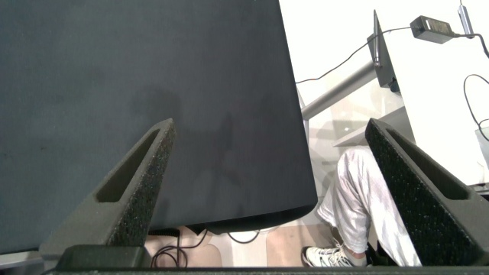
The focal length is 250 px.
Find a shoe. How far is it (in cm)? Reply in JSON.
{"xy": [318, 257], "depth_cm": 101.2}
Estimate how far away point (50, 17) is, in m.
0.33
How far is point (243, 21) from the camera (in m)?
0.44
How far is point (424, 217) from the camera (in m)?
0.08
